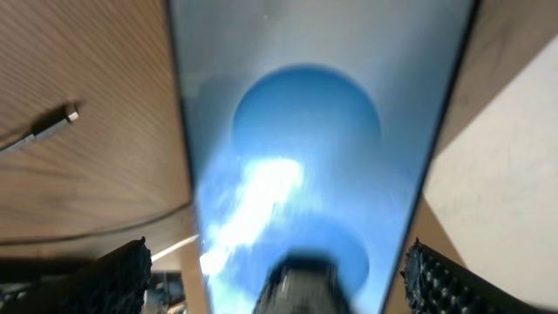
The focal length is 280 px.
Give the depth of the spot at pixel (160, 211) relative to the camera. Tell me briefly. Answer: Close to 38.9 centimeters.
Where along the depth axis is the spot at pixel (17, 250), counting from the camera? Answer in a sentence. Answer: I'd say 33.6 centimeters.
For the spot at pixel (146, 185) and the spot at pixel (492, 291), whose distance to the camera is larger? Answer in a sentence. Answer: The farther one is the spot at pixel (146, 185).
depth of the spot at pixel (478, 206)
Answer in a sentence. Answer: It's about 64.1 centimeters away.
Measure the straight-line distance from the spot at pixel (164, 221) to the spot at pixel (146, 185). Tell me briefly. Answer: 14.3 centimeters
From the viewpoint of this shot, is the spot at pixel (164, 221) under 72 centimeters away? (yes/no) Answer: yes
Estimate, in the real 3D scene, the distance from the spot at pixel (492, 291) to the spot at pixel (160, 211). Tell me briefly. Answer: About 39.2 centimeters.
